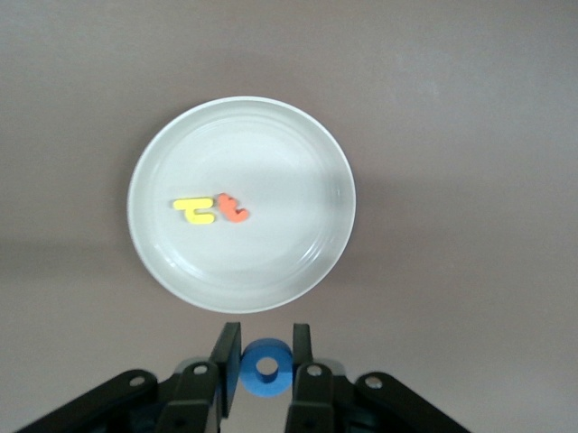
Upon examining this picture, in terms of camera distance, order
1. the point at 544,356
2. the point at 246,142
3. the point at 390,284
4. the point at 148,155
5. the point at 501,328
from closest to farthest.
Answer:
the point at 148,155, the point at 246,142, the point at 390,284, the point at 501,328, the point at 544,356

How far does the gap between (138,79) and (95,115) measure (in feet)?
0.150

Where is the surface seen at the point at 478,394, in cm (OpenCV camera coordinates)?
(25.9, 24.6, 48.0)

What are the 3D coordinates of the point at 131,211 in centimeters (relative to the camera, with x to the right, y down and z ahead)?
(-13.1, -0.5, 28.6)

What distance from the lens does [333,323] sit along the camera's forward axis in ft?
1.287

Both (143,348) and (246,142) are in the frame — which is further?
(143,348)

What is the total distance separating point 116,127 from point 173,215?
86 mm

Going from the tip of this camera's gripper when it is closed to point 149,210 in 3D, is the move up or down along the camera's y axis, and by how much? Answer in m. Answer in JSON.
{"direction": "up", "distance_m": 0.066}

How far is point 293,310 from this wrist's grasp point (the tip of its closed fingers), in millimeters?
216

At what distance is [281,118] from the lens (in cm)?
29.7

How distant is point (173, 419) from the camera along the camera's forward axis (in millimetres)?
89

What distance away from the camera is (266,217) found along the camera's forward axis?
0.332 meters

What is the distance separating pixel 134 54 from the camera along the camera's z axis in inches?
10.72

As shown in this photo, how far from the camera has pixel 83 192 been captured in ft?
0.969

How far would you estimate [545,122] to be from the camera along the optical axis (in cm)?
37.1

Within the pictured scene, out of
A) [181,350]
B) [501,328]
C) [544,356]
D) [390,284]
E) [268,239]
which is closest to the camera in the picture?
[268,239]

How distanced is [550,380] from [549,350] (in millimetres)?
57

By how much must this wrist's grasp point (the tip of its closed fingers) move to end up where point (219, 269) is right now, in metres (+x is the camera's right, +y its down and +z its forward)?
(-0.059, -0.010, 0.174)

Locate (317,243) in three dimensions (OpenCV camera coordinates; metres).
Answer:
(0.026, 0.025, 0.347)

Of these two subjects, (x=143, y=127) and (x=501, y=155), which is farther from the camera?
(x=501, y=155)

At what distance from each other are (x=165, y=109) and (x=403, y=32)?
220 mm

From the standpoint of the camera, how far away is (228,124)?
0.964 ft

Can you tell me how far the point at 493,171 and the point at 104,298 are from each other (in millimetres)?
418

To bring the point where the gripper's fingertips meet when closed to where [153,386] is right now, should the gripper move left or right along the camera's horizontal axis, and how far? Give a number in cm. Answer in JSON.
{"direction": "left", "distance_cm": 3.3}

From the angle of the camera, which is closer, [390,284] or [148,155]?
[148,155]

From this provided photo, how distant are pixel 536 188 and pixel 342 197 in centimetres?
24.2

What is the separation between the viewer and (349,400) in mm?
109
